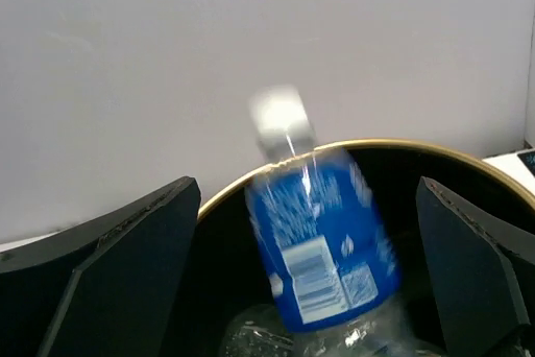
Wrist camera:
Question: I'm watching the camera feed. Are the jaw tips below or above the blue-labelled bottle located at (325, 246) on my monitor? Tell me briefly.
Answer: The jaw tips appear above the blue-labelled bottle located at (325, 246) in the 2D image.

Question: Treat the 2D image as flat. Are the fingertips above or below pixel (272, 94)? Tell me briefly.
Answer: The fingertips appear below pixel (272, 94) in the 2D image.

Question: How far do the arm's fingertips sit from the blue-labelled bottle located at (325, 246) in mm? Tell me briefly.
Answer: Something like 57 mm.

